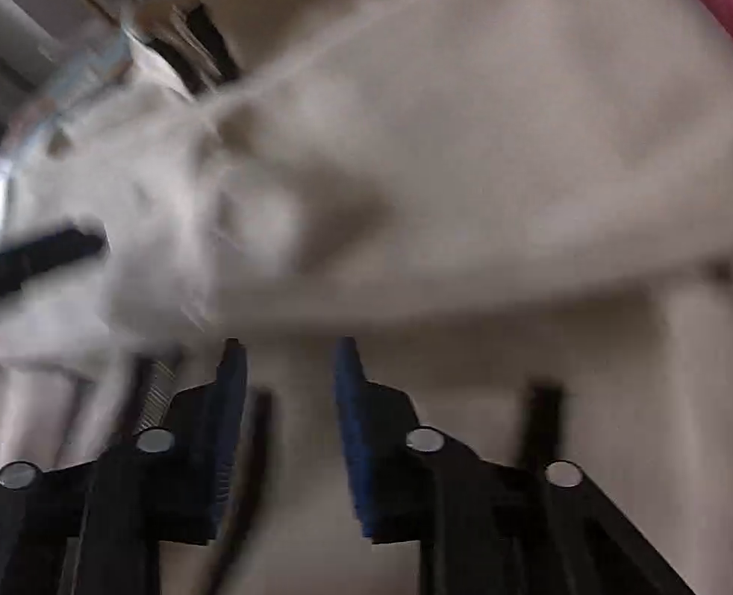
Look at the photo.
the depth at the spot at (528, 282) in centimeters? 15.3
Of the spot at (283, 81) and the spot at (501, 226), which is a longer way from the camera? spot at (283, 81)
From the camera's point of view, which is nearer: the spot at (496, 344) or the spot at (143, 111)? spot at (496, 344)
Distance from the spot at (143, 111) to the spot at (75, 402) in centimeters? 23.0
